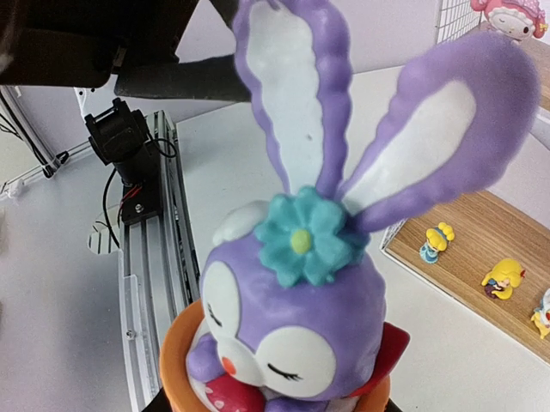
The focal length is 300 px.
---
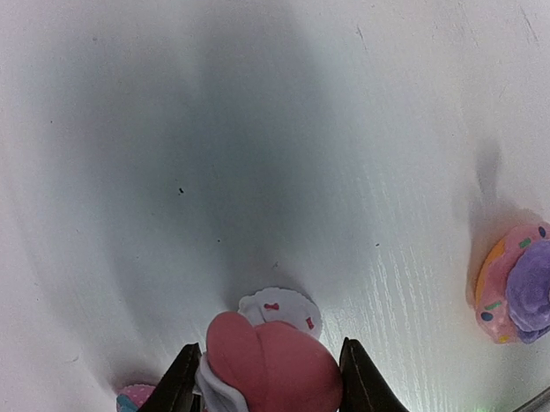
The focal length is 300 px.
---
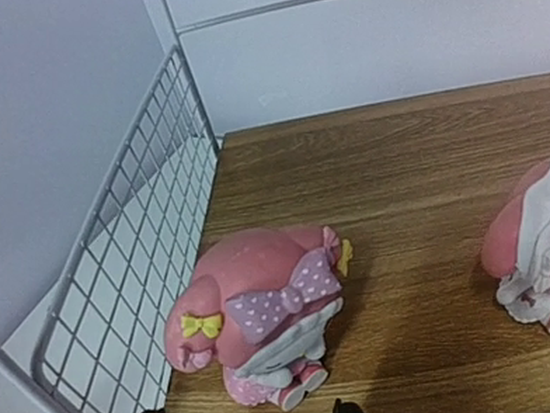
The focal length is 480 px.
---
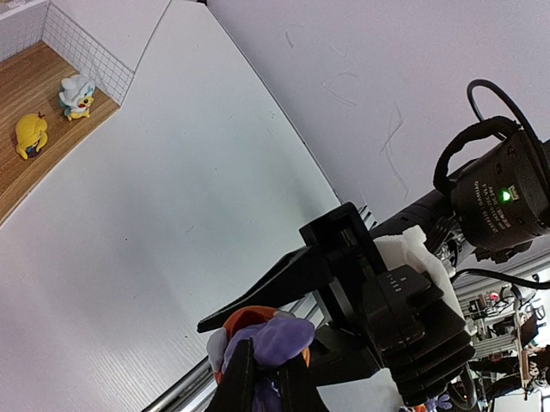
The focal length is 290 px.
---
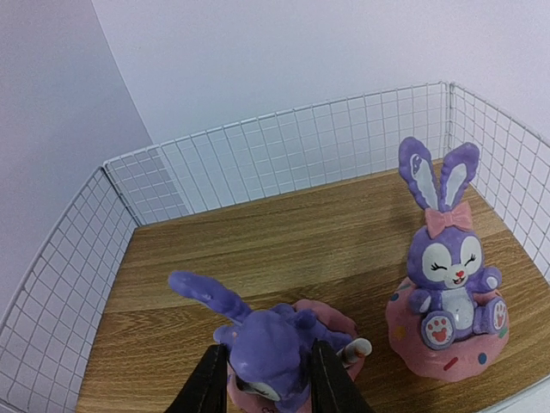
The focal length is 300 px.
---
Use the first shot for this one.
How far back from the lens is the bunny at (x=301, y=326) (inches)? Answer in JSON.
{"result_in": 2.1}
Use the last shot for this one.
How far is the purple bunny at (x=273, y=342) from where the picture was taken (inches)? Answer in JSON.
{"result_in": 3.3}
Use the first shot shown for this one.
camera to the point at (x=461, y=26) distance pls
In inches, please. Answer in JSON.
{"result_in": 7.0}
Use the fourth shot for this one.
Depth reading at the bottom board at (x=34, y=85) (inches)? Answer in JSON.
{"result_in": 11.5}
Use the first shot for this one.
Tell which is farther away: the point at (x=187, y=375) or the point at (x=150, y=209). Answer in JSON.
{"result": "point at (x=150, y=209)"}
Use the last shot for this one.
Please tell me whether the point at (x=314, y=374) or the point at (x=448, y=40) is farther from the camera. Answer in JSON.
{"result": "point at (x=448, y=40)"}
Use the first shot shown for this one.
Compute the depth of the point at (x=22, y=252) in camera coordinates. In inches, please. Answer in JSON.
{"result_in": 16.8}
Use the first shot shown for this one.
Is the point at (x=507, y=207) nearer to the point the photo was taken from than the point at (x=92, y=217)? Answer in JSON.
{"result": true}
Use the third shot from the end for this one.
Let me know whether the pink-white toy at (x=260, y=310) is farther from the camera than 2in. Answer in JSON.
{"result": true}
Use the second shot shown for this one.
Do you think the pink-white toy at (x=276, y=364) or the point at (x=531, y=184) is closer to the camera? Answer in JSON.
{"result": "pink-white toy at (x=276, y=364)"}
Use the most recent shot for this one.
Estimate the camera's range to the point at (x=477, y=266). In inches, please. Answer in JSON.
{"result_in": 4.0}
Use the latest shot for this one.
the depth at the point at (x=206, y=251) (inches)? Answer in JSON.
{"result_in": 8.3}
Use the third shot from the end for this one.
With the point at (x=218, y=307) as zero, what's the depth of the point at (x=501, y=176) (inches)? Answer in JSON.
{"result_in": 3.2}
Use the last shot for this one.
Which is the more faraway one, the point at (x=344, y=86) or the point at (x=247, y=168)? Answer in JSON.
{"result": "point at (x=247, y=168)"}
